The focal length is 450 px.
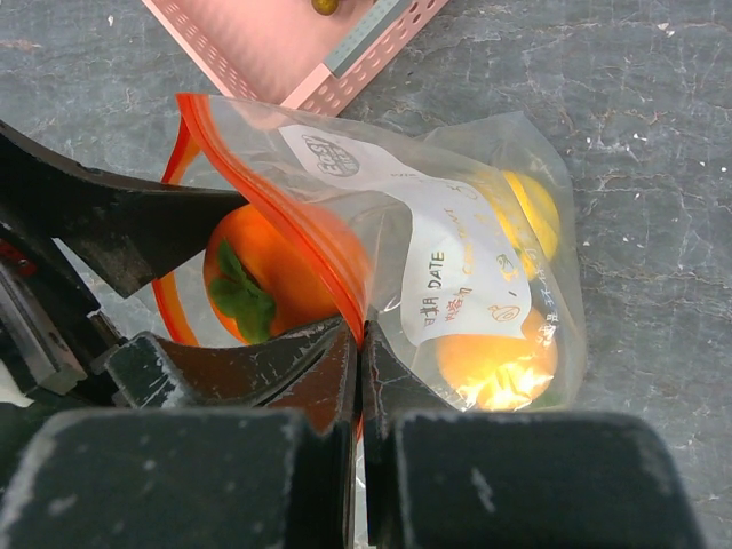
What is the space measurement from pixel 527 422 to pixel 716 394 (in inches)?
14.44

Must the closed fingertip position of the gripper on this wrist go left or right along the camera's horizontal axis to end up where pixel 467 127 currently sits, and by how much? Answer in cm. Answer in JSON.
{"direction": "right", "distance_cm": 8.2}

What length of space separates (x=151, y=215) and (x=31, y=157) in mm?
50

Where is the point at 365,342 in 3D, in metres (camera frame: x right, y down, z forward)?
(0.000, 0.018, 0.124)

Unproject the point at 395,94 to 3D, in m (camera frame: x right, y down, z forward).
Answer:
(0.024, -0.150, 0.367)

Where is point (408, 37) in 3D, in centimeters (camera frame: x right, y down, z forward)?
(3.4, -18.9, 35.1)

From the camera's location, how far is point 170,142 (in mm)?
425

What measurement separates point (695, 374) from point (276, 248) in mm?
311

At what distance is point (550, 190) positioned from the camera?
0.331 m

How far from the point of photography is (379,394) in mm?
86

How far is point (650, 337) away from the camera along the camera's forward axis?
1.046ft

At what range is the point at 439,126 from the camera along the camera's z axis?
357 millimetres

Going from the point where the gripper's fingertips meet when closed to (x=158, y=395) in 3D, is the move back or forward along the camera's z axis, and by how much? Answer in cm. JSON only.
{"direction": "back", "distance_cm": 6.2}

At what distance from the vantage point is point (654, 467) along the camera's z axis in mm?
32

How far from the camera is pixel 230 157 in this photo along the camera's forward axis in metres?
0.155

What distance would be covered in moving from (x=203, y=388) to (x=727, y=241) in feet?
1.177

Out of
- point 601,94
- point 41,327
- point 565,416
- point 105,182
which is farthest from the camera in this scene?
point 601,94

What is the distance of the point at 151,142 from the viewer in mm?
431

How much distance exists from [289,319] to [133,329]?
0.327 meters

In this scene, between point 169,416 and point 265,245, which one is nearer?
point 169,416

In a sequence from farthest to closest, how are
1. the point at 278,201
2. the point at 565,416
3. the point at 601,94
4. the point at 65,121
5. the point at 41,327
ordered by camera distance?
the point at 65,121 → the point at 601,94 → the point at 278,201 → the point at 41,327 → the point at 565,416

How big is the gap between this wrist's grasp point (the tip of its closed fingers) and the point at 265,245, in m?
0.057

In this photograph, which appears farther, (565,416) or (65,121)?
(65,121)

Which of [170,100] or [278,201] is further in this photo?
[170,100]

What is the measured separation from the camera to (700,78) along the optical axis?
1.015ft

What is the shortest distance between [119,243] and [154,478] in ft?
0.588

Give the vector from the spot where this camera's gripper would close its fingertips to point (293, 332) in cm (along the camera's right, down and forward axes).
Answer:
(-2.3, 0.2, 0.1)
